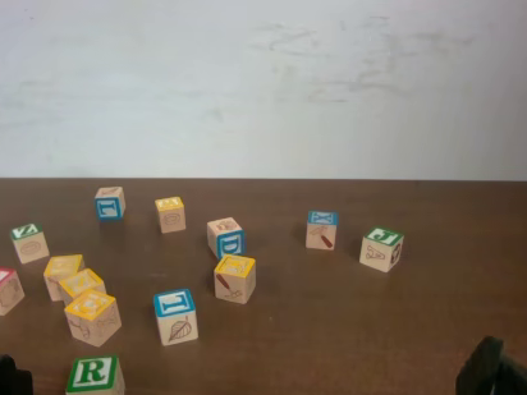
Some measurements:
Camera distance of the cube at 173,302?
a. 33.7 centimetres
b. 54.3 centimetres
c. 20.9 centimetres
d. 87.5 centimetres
a.
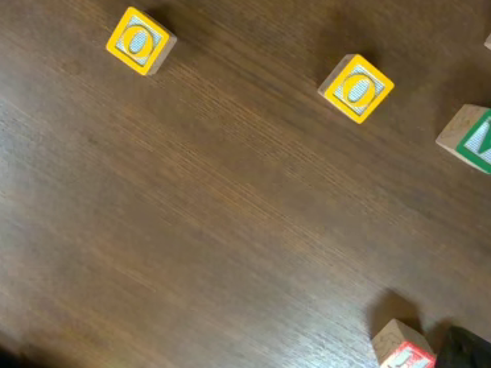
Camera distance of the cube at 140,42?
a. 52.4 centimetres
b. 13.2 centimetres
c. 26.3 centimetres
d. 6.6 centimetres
c.
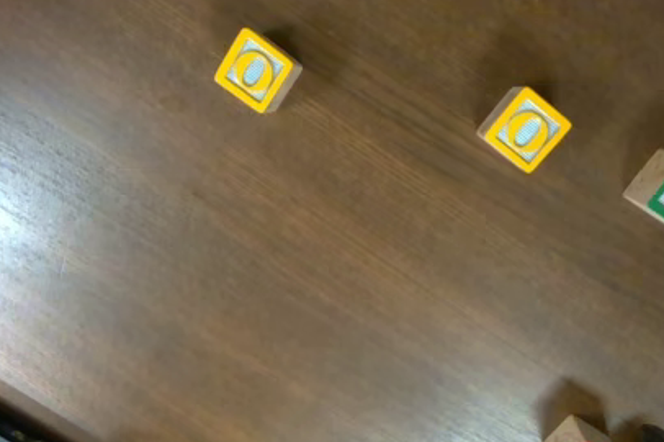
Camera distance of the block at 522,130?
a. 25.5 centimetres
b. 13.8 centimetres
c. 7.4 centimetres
a.
